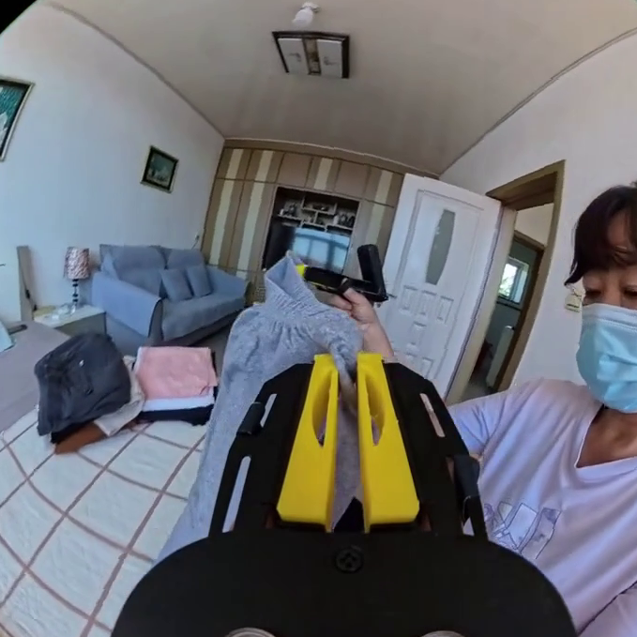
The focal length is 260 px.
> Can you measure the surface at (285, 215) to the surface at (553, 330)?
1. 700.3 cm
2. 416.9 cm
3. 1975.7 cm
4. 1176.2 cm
2. 416.9 cm
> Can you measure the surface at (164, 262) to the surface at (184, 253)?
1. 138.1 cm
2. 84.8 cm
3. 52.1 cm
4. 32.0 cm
3. 52.1 cm
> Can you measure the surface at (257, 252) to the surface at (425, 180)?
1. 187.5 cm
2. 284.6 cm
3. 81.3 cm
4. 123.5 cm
2. 284.6 cm
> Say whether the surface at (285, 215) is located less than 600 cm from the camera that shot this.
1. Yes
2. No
1. Yes
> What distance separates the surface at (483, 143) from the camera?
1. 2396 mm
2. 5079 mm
1. 2396 mm
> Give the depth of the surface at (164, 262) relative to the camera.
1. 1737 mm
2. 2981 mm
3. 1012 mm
2. 2981 mm
